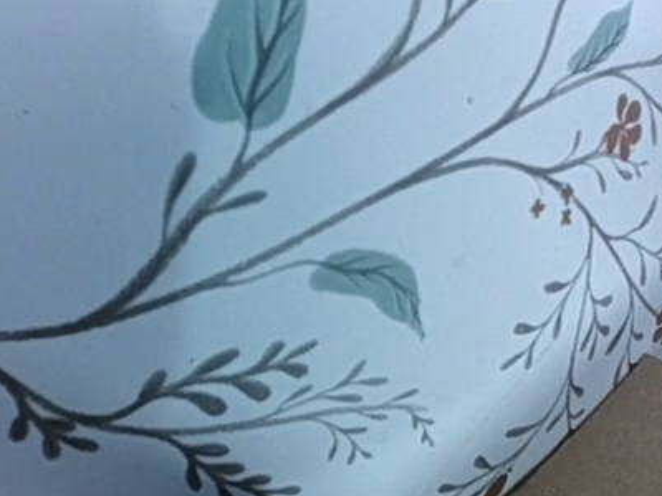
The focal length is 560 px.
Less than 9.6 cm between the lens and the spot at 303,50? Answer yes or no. yes
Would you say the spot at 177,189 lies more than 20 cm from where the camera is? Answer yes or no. no
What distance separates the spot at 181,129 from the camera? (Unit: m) 0.067
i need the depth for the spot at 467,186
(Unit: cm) 9.4
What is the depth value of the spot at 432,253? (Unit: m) 0.094
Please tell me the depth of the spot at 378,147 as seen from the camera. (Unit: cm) 8.2
